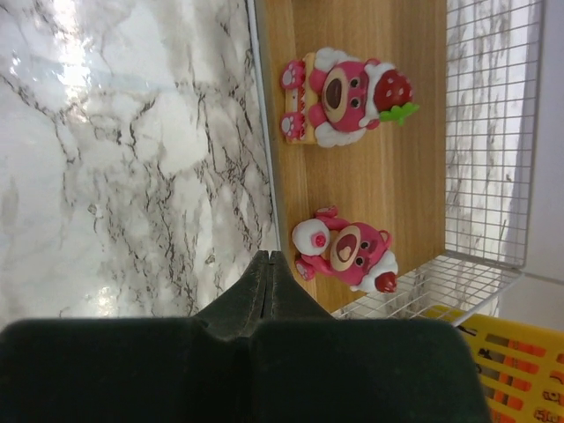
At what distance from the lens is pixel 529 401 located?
243 mm

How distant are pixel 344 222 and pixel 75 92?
159 millimetres

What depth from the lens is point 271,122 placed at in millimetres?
208

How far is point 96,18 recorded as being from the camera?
0.513 feet

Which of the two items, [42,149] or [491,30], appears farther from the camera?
[491,30]

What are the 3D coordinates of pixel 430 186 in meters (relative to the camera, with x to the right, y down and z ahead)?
(0.132, -0.024, 0.311)

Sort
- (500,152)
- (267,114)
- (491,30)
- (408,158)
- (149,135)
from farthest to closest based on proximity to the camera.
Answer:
(500,152) → (491,30) → (408,158) → (267,114) → (149,135)

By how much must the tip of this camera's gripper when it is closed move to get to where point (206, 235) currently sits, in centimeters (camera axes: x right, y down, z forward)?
(-4.0, -0.6, 5.4)

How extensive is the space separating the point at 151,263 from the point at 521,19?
482 millimetres

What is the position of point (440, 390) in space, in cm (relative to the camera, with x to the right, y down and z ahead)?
(1.3, 1.5, 2.9)

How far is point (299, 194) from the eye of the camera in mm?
223

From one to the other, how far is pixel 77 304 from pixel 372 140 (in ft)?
0.70

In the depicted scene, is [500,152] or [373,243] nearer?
[373,243]

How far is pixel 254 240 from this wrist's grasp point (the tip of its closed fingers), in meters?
0.08

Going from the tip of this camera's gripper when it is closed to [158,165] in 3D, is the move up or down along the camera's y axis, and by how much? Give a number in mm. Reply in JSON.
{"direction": "up", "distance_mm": 45}

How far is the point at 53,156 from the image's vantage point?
0.15m

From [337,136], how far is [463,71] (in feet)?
0.77

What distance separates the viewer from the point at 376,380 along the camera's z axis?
0.099 ft

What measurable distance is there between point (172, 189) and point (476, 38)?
0.34m

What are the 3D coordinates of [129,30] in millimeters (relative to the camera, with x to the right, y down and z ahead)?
(-74, -88, 165)

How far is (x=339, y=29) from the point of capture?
0.22 meters

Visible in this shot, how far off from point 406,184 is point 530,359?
0.16 meters

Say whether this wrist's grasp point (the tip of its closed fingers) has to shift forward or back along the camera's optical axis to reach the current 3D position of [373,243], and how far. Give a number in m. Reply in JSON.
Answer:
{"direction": "forward", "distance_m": 0.044}

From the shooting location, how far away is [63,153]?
0.512 ft

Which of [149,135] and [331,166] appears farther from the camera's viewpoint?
[331,166]

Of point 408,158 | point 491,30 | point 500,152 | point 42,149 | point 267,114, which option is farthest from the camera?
point 500,152

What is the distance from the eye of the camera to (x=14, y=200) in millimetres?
148
